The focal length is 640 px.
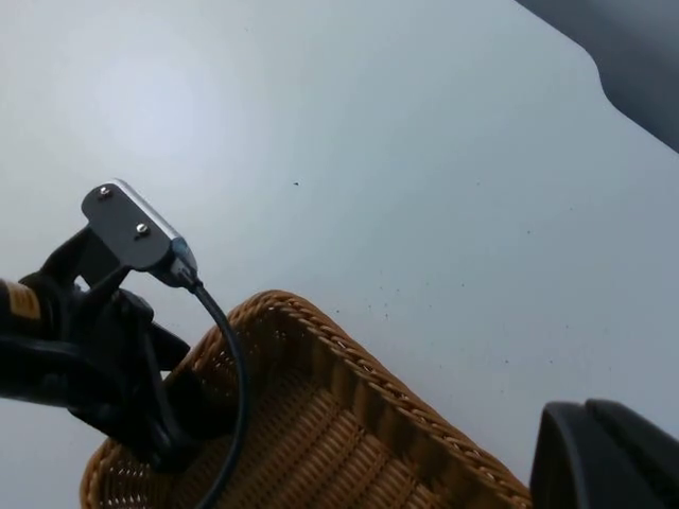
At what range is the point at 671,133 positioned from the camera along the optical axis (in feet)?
1.912

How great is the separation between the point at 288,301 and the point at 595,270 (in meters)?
0.237

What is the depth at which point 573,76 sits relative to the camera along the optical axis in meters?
0.557

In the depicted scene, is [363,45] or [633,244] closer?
[633,244]

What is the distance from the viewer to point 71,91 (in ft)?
1.959

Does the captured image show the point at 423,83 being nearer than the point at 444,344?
No

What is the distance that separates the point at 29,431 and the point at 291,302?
0.226m

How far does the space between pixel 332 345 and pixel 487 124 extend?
250mm

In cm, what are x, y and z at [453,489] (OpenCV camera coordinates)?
(7.3, 13.8, 41.4)

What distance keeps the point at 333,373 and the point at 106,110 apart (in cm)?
33.0

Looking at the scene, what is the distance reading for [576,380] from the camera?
0.467m

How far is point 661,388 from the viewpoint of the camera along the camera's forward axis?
461 millimetres

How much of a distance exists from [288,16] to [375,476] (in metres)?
0.419

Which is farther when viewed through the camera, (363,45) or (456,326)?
(363,45)

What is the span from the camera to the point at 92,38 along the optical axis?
61.8cm

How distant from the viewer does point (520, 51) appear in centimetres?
57.1

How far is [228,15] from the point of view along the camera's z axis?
24.15 inches

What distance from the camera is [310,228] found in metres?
0.527

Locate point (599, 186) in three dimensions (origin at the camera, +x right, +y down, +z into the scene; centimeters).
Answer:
(20.8, -6.9, 51.9)

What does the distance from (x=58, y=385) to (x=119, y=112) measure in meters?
0.336

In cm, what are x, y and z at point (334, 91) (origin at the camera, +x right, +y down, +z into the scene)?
(-0.3, -16.0, 57.2)
